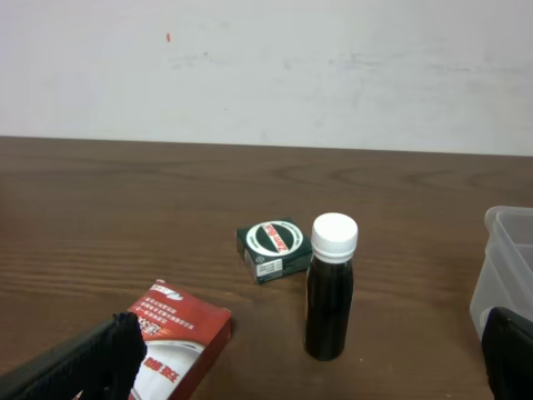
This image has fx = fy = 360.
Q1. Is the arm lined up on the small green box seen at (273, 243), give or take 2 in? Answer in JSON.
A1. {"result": false}

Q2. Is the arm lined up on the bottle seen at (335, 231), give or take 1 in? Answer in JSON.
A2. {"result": false}

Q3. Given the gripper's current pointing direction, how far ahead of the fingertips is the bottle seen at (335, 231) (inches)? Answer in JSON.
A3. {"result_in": 5.0}

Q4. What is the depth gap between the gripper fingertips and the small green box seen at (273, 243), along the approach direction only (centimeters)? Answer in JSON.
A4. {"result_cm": 22.6}

